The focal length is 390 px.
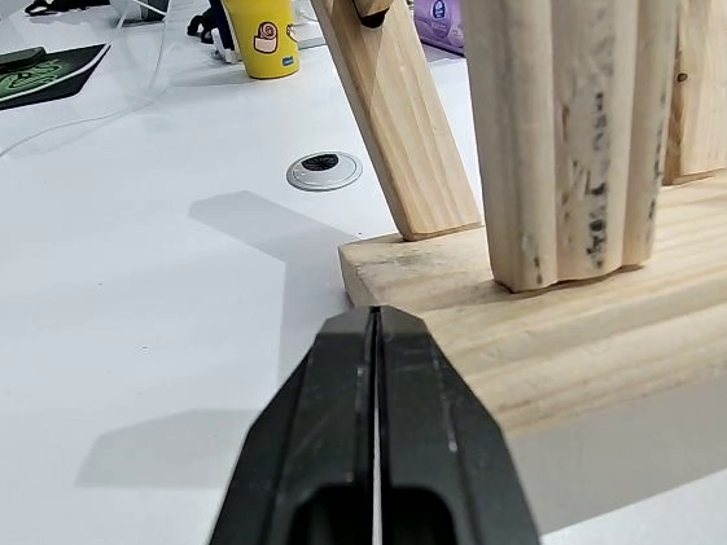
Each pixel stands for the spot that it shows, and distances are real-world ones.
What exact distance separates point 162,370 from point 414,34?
18.9 centimetres

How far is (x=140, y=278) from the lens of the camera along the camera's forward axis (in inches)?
8.89

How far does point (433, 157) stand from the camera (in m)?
0.180

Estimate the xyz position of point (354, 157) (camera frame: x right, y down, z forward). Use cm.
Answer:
(-0.7, -9.0, 31.3)

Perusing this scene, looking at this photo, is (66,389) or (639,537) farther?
(66,389)

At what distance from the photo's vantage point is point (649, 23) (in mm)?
105

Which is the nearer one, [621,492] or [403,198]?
[621,492]

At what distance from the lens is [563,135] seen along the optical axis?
0.361ft

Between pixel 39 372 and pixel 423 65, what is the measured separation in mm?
226

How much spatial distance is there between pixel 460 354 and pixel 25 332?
221 mm

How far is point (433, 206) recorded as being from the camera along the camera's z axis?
0.575 feet

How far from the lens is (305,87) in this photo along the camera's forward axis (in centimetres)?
45.3

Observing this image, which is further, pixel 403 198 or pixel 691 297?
pixel 403 198

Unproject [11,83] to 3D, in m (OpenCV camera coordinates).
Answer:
(-0.490, -0.262, 0.563)

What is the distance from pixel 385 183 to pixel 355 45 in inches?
2.30

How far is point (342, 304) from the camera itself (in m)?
0.199

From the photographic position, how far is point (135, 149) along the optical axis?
0.358 metres

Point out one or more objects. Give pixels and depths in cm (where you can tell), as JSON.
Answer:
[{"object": "yellow cartoon-printed can", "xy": [258, 23], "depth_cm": 45.2}, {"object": "round cable grommet", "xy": [323, 170]}]
